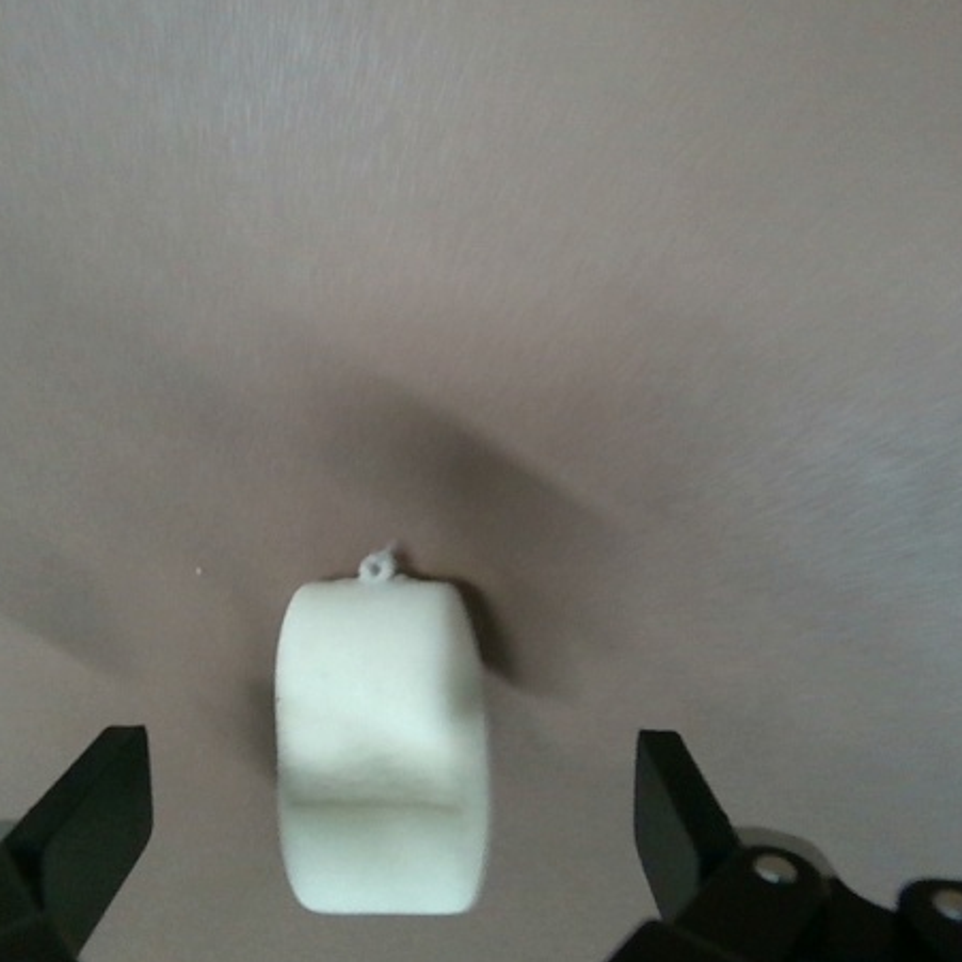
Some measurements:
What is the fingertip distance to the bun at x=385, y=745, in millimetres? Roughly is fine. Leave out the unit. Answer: 23
